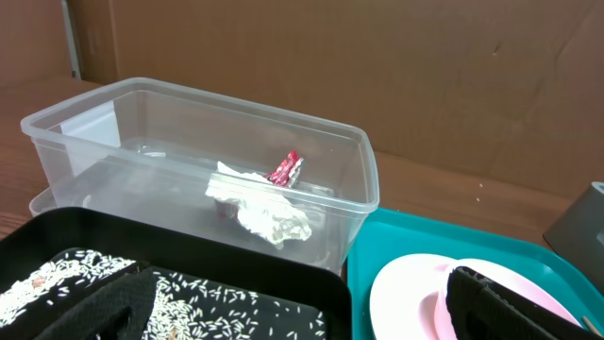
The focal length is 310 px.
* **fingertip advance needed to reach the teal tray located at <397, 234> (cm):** 25.0
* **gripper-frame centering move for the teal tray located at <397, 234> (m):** right 0.123, down 0.177
